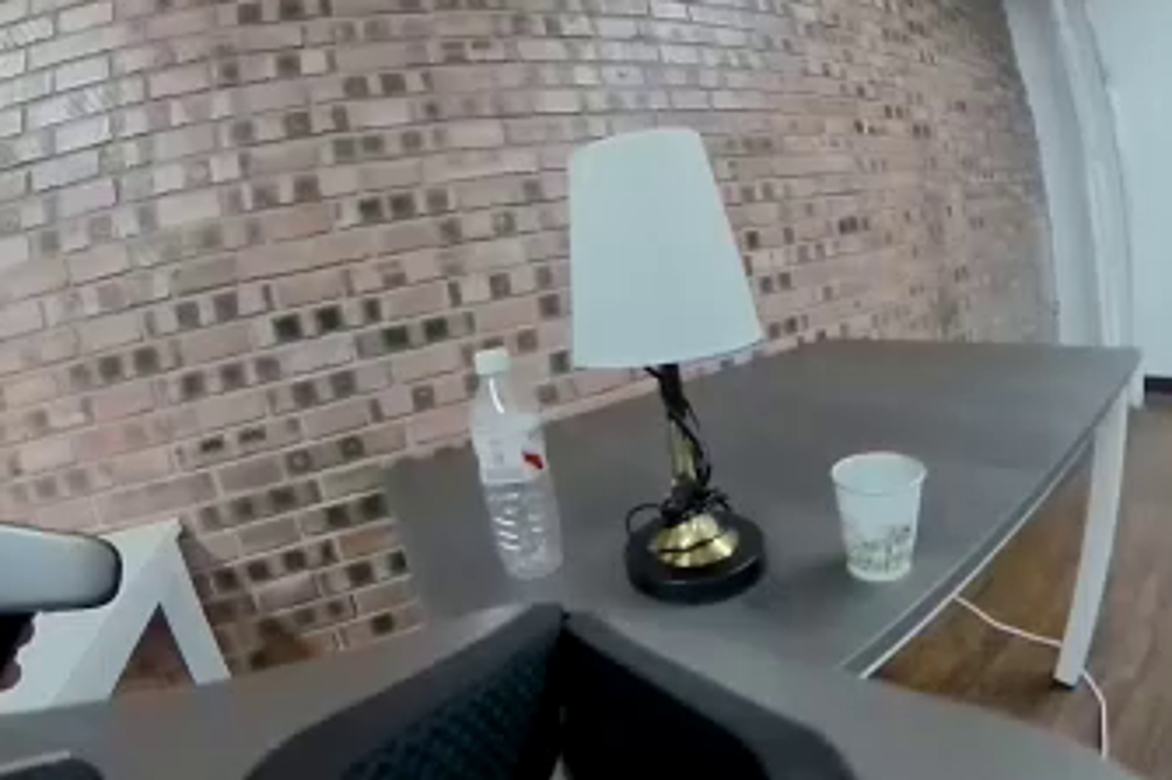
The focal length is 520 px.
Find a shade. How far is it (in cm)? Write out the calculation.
Position in the image: (659, 285)
Edges: (657, 130), (669, 361)
Size in pixels = √((669 − 657)² + (361 − 130)²) = 231 px
Real size ≈ 17.0 cm
Depth = focal length × real size ÷ size in pixels = 520 × 17.0 ÷ 231 = 38.3 cm
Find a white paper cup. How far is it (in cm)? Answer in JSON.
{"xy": [869, 498], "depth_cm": 36.4}
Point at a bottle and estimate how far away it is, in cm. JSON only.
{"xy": [502, 421], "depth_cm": 48.0}
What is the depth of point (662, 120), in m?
1.168
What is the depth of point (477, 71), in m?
0.995
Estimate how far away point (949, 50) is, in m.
1.705
